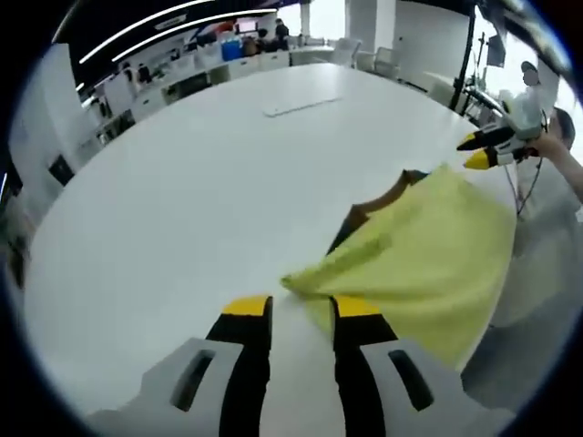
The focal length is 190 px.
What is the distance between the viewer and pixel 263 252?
21.0 cm

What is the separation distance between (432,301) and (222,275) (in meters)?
0.23

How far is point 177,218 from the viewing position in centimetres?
24.2

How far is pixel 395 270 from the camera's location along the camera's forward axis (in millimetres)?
187

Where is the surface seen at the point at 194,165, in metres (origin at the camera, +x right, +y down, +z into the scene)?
(-0.200, -0.095, 0.316)

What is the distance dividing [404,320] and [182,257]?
10.34 inches

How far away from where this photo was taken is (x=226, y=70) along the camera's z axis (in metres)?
1.62

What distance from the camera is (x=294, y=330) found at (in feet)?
0.52

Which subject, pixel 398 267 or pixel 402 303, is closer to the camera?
pixel 402 303

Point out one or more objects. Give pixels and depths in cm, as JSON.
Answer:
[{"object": "yellow garment", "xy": [428, 259], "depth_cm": 19.2}, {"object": "white tabletop", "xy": [182, 192], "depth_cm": 27.4}, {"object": "brown collar", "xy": [387, 197], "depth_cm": 25.1}]

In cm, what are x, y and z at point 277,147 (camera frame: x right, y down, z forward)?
(-4.2, -12.3, 33.0)

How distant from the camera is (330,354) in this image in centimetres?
14.3

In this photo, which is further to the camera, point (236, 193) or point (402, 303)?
point (236, 193)

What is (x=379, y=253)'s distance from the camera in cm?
20.1

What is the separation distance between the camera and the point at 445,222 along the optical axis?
0.725 ft

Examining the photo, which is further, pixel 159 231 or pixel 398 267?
pixel 159 231

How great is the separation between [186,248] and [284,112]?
38.1 centimetres

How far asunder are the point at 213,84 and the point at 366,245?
121.66 inches
